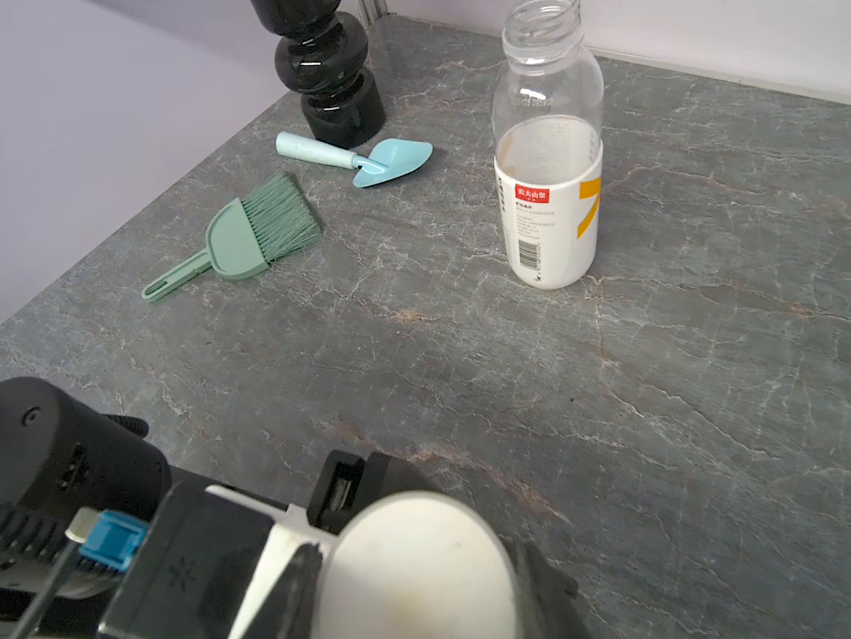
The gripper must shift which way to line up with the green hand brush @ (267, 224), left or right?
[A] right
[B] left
[B] left
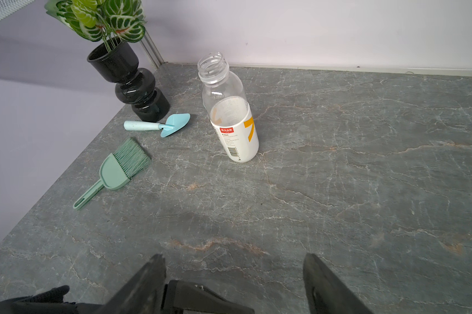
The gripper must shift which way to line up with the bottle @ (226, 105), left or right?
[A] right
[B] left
[B] left
